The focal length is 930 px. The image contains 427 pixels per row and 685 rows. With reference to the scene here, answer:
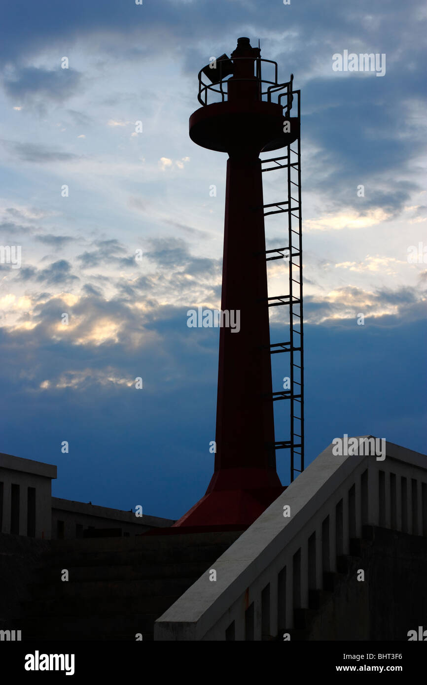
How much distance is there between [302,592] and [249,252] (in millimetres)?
12984

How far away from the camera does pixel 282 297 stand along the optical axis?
21.8m

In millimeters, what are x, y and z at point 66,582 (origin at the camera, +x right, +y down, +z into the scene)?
(-1963, 3211, 12508)

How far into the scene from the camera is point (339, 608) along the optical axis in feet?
33.9

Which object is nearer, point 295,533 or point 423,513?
point 295,533

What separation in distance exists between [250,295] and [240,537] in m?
12.5

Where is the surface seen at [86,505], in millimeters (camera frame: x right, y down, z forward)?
(-2876, 3692, 21172)

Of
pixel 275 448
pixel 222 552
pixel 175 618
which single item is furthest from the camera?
pixel 275 448

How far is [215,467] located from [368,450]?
1052 centimetres

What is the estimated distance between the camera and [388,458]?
11703mm

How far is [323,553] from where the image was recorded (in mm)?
10453

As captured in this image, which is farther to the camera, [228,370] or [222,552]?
[228,370]

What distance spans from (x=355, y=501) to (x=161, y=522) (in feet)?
47.8

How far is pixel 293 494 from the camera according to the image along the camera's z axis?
10328mm

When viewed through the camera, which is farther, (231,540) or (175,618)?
(231,540)

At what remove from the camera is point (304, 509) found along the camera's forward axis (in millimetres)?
9922

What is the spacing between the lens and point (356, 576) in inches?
421

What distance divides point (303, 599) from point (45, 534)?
234 inches

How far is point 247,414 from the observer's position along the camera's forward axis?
2128 centimetres

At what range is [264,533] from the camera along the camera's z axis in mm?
9594

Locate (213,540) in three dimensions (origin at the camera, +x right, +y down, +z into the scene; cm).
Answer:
(0, 268, 1266)

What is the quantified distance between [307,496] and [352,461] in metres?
1.05

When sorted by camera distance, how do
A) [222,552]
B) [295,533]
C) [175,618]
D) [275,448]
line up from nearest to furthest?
[175,618]
[295,533]
[222,552]
[275,448]
